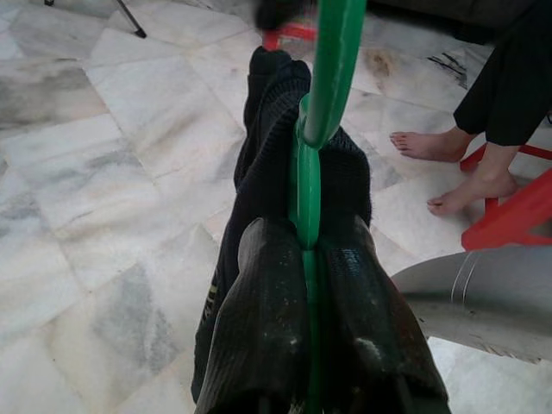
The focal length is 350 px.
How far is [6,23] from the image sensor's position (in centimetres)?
115.4

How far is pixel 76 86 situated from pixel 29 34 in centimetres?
29.8

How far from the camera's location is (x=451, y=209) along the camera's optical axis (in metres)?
0.988

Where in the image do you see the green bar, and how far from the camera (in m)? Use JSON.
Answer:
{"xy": [331, 70], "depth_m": 0.058}

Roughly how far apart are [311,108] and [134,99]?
116.4 centimetres

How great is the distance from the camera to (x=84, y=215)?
2.906ft

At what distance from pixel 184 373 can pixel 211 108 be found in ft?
2.533

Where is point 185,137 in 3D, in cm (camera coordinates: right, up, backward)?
(-28.1, 21.6, -104.3)

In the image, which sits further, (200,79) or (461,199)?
(200,79)

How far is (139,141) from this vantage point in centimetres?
101.3

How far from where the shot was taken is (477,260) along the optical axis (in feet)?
1.092

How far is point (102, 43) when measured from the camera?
117.7 cm

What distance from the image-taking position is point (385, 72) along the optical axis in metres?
1.319

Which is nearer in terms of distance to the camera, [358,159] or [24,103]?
[358,159]

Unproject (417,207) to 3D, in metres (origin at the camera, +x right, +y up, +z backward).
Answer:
(0.409, 0.005, -1.020)

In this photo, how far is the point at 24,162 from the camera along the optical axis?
36.55 inches

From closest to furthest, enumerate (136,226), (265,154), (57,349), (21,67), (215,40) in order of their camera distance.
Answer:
1. (265,154)
2. (57,349)
3. (136,226)
4. (21,67)
5. (215,40)

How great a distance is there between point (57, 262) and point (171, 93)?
2.000 ft
